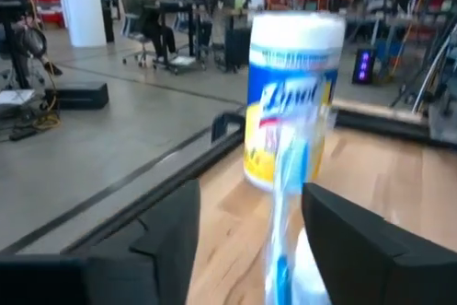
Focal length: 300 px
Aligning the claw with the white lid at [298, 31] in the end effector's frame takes 6.7 cm right and 5.8 cm up.
